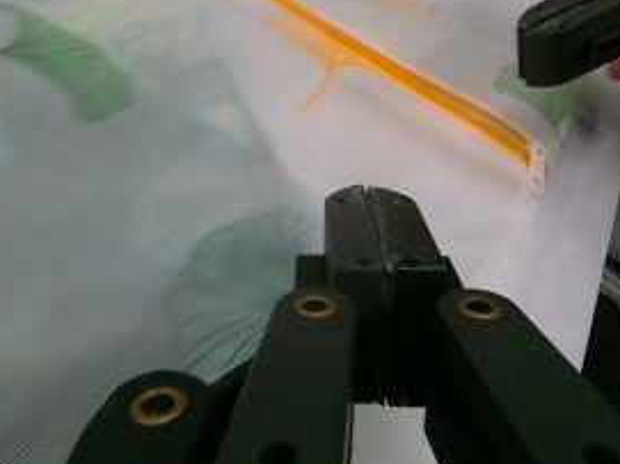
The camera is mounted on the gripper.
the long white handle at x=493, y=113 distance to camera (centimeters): Can't see any long white handle
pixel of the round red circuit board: Round red circuit board not visible
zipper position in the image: x=380, y=60
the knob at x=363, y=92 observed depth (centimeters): Can't see any knob
